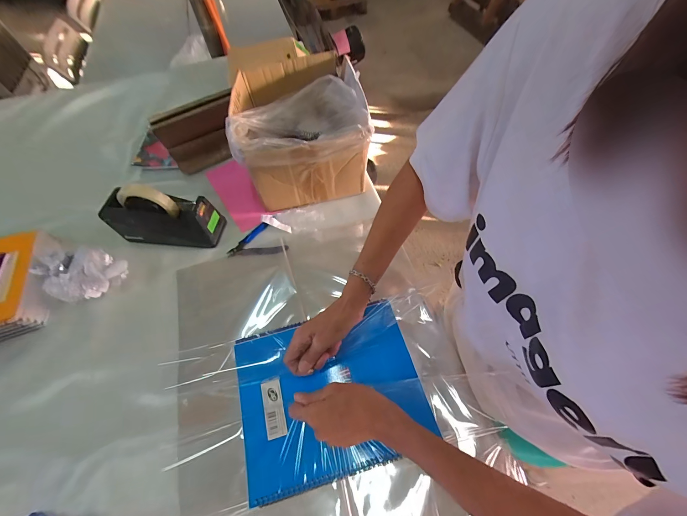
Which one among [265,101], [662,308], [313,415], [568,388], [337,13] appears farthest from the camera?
[337,13]

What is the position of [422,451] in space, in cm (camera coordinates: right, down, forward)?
(7.9, 19.4, 29.2)

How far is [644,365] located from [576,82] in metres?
0.175

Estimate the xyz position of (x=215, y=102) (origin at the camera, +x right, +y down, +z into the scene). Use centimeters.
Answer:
(-27.0, -32.6, 61.3)

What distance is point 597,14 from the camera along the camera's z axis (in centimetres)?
16.4

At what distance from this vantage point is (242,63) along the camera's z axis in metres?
0.874

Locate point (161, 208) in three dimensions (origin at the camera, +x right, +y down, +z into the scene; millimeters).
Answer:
(-336, -91, 538)

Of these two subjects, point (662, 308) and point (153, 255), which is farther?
point (153, 255)

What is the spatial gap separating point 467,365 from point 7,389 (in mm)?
726

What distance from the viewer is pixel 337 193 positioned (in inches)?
25.07

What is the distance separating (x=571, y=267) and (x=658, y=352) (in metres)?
0.065

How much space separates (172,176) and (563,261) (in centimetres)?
76.2

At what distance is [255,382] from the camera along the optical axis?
0.410 metres

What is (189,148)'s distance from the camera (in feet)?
2.153

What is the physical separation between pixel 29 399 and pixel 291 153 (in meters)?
0.567

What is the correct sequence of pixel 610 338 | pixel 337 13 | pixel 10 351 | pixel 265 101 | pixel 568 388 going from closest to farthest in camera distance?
pixel 610 338, pixel 568 388, pixel 10 351, pixel 265 101, pixel 337 13

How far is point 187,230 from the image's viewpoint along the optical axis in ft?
1.813

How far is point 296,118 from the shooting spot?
66.6cm

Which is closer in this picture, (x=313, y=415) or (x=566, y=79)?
(x=566, y=79)

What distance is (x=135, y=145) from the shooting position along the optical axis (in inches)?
28.18

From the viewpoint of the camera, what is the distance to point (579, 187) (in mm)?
182

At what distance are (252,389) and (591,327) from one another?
0.391 meters

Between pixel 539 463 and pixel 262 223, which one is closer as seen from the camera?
pixel 539 463
